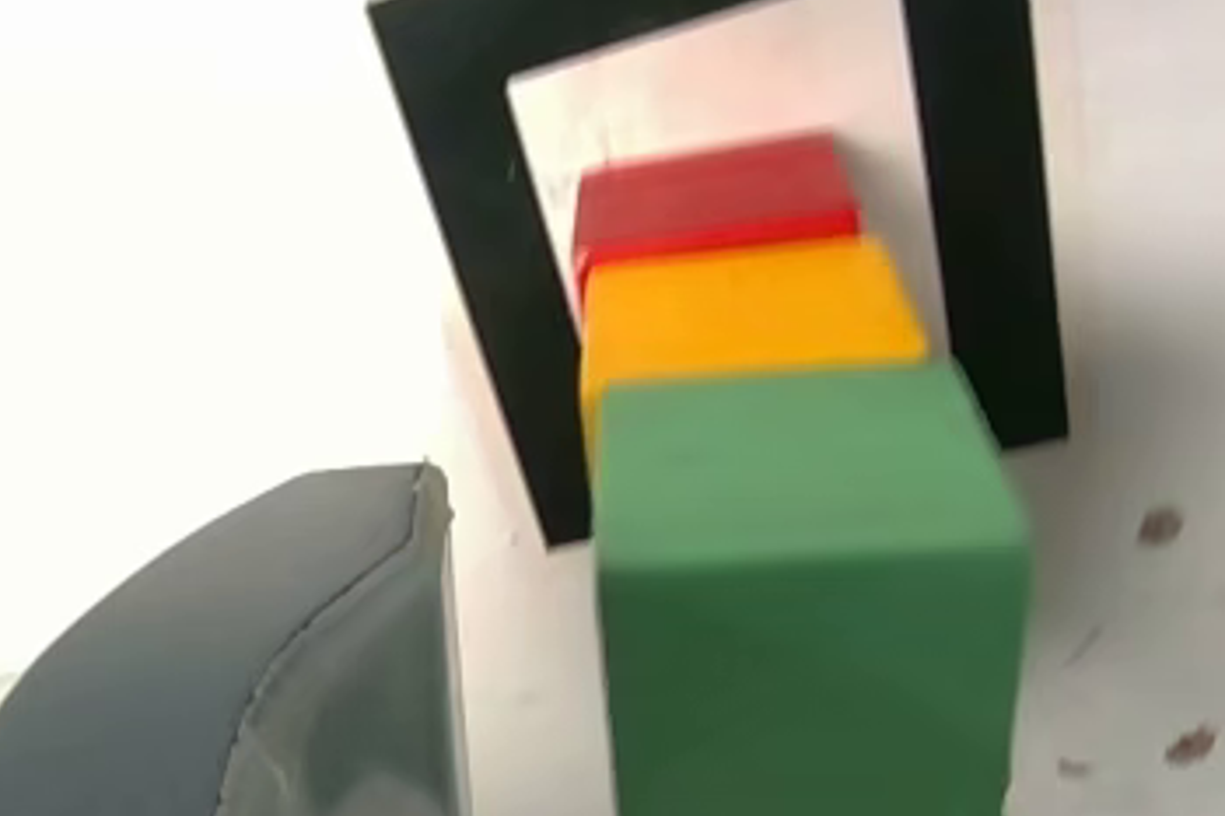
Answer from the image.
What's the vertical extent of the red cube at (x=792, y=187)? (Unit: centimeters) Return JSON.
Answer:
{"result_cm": 3.7}
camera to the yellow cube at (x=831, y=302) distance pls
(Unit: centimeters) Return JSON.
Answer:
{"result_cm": 17.2}
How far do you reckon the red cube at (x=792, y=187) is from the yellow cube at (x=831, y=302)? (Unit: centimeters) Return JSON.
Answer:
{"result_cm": 3.5}
